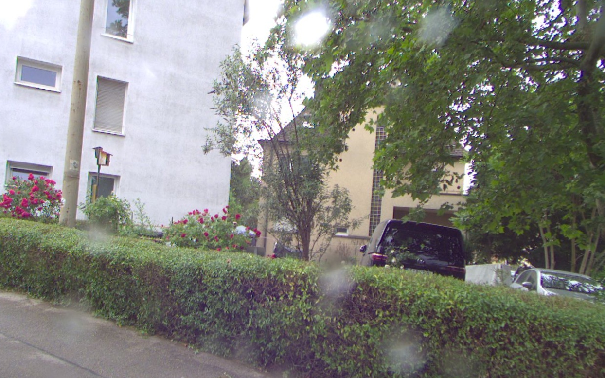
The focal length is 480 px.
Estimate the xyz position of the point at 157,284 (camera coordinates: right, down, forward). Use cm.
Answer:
(-166, 105, 530)

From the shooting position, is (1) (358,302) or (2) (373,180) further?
(2) (373,180)

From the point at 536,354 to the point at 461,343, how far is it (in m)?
0.48

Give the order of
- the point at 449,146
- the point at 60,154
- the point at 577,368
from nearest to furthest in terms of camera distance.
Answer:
the point at 577,368
the point at 449,146
the point at 60,154

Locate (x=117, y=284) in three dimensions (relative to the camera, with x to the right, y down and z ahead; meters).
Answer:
(-2.26, 1.12, 5.58)

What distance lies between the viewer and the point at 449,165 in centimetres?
777

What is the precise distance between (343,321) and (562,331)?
1.61 metres

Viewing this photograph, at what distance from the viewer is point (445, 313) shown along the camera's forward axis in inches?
146

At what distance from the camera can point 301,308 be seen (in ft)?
14.1

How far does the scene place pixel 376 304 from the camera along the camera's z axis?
4066mm

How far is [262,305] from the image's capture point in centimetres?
461

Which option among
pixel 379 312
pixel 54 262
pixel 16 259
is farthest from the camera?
pixel 16 259

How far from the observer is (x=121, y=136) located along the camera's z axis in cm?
1385

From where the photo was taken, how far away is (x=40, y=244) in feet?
21.3

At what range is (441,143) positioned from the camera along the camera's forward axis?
805 centimetres

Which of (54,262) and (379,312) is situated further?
(54,262)

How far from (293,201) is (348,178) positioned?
20573 millimetres

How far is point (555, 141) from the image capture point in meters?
6.40

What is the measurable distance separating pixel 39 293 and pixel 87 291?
1324 mm

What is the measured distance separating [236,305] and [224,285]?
0.37 meters

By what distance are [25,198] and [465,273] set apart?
8770mm

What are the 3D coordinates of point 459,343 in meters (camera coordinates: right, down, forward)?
(1.21, 1.16, 3.80)

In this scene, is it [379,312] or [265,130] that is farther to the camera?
[265,130]
